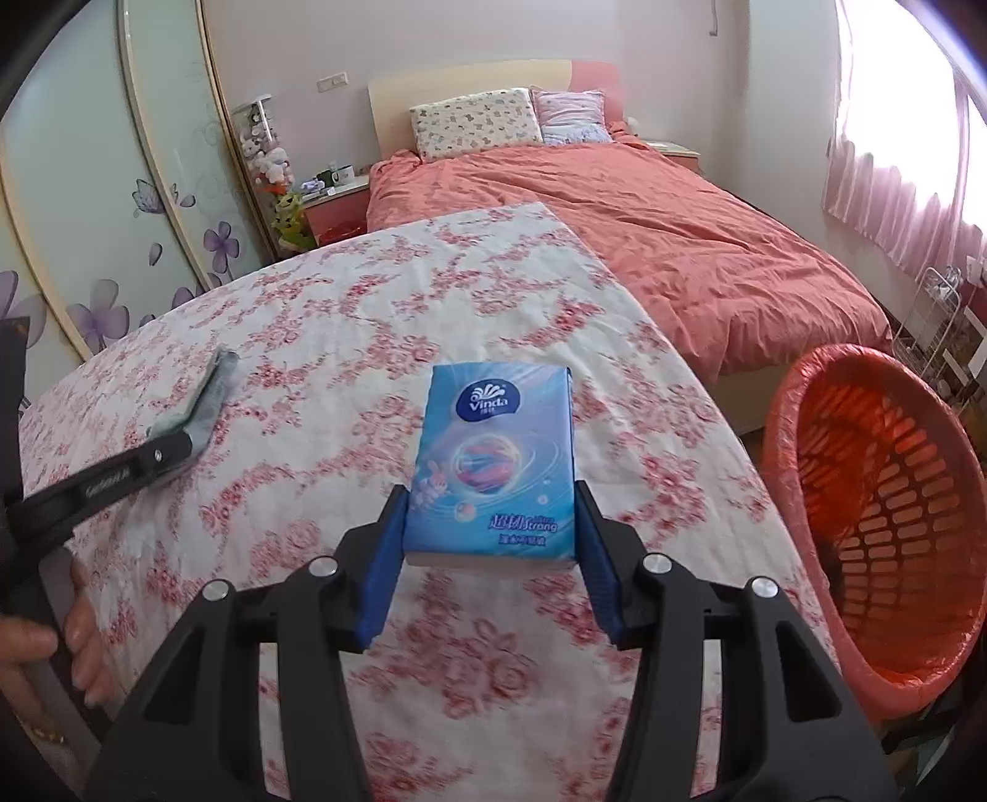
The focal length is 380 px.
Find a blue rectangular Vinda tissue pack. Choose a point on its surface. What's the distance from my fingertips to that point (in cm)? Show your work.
Where the fingertips would meet: pixel (494, 507), depth ~ 12.9 cm
Blue rectangular Vinda tissue pack: pixel (491, 488), depth ~ 11.0 cm
Forward = object depth - fingertip depth = 11.0 - 12.9 = -1.9 cm
Right of the fingertips ~ -0.1 cm
Down from the fingertips ~ -1.1 cm
Total distance = sqrt(forward**2 + right**2 + down**2) = sqrt((-1.9)**2 + (-0.1)**2 + (-1.1)**2) = 2.2 cm
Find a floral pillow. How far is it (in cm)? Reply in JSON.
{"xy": [470, 123], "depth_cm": 162.4}
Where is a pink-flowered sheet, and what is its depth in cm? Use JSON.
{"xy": [485, 675], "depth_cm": 11.0}
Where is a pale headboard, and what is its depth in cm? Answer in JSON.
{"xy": [395, 93], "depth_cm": 154.6}
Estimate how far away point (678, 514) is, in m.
0.142
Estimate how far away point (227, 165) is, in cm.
149.0
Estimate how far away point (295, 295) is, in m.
0.309
